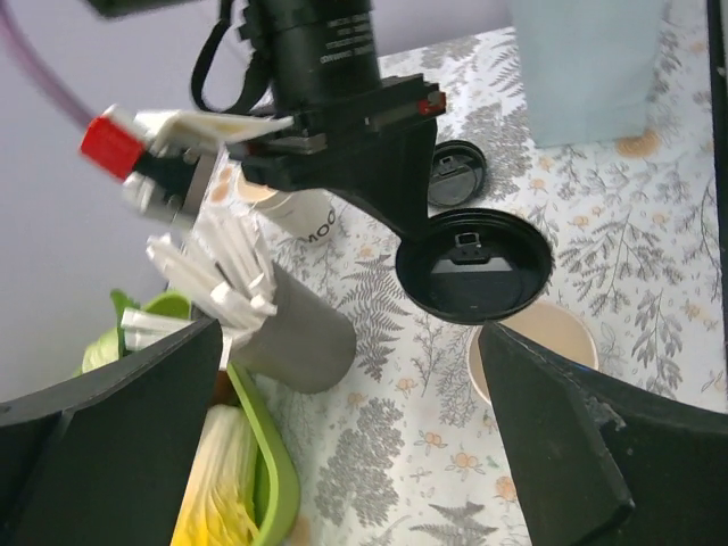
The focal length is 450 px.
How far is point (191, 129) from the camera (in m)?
0.17
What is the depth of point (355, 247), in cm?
57.6
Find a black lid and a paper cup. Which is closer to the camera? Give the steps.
Black lid: pixel (481, 264), depth ≈ 27.8 cm
Paper cup: pixel (304, 213), depth ≈ 54.7 cm
Comparison: 27.8 < 54.7
Closer: black lid
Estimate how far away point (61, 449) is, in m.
0.07
